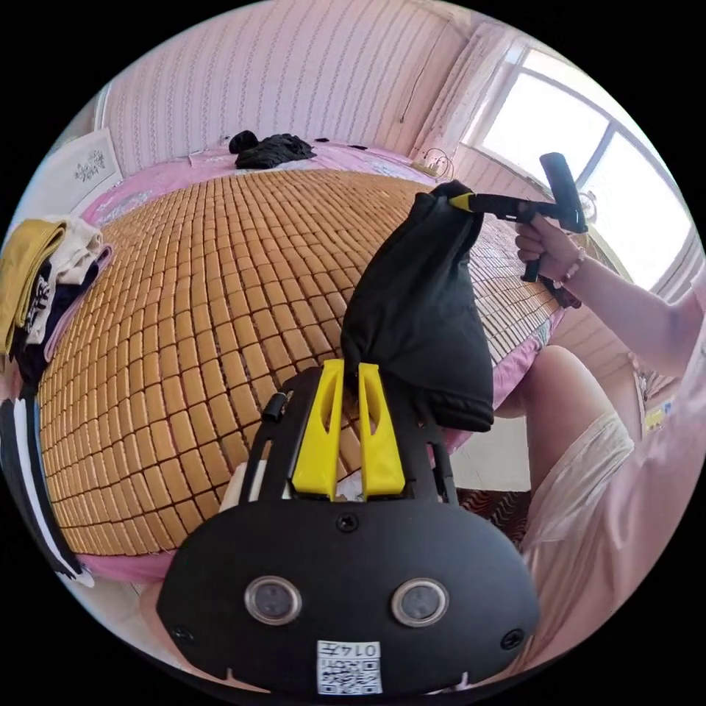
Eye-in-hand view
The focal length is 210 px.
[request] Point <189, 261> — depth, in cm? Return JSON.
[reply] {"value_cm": 24.8}
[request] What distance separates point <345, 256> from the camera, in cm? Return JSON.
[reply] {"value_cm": 32.2}
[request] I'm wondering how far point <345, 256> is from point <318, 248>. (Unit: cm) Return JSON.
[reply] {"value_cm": 4.9}
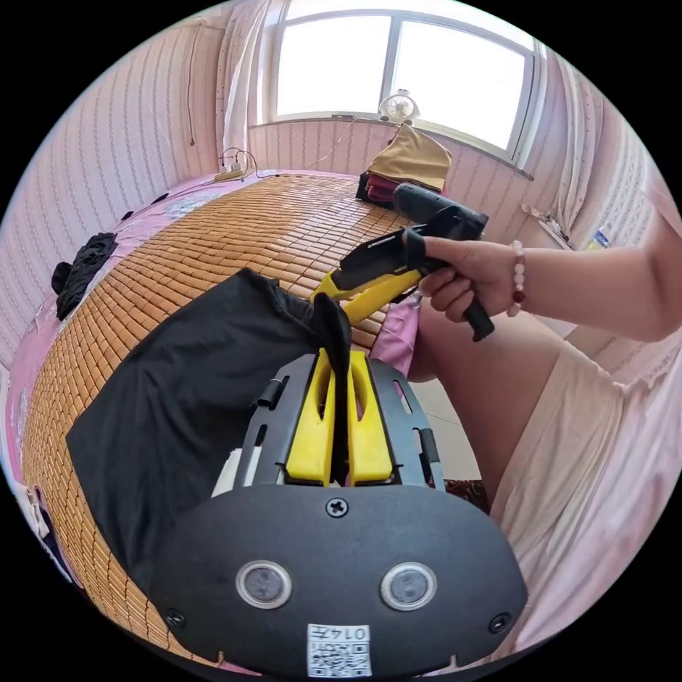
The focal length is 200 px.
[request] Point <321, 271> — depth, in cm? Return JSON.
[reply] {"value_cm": 36.7}
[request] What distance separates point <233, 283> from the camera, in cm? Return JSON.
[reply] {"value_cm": 31.2}
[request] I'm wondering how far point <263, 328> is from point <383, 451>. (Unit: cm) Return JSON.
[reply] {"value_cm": 24.5}
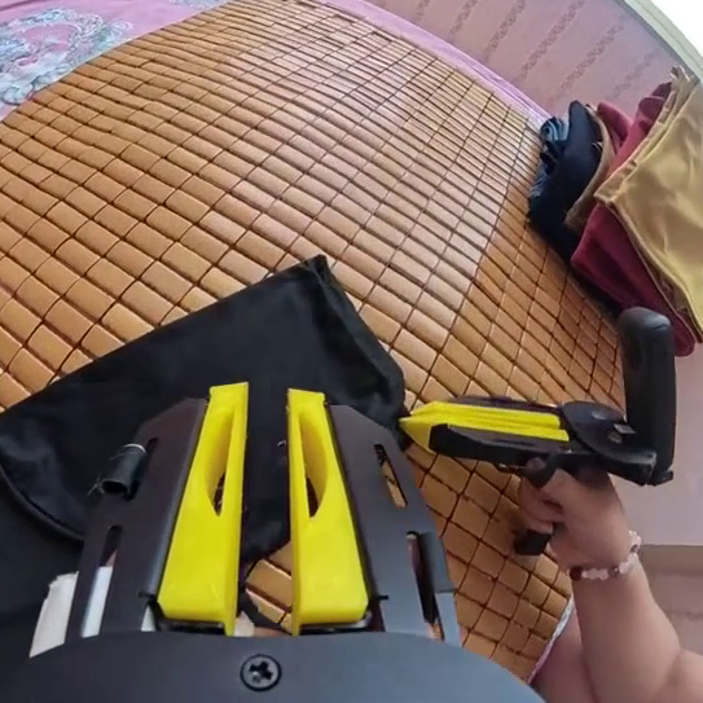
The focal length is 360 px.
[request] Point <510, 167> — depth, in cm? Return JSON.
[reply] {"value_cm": 51.1}
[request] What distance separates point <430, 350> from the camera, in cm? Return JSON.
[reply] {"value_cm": 33.6}
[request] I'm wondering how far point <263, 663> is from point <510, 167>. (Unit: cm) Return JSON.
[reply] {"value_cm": 63.2}
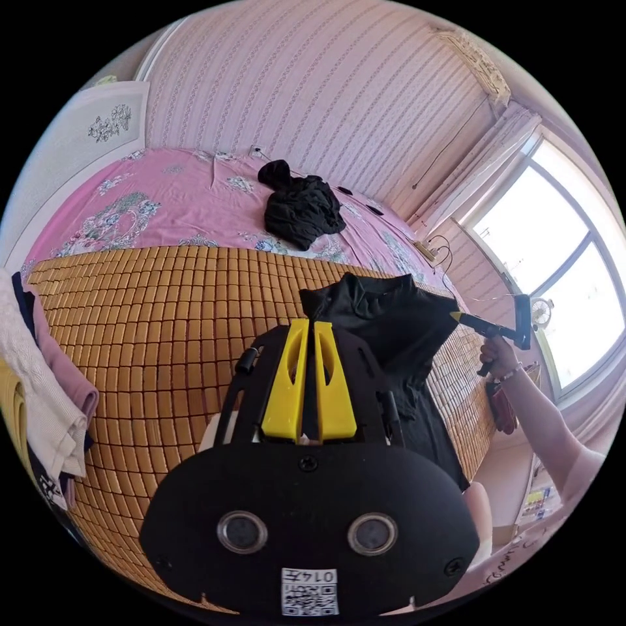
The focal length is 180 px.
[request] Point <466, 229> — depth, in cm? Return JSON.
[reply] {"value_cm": 143.5}
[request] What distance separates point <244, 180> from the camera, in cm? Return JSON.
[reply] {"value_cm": 67.5}
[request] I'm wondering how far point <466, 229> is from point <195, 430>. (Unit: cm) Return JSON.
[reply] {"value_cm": 246.9}
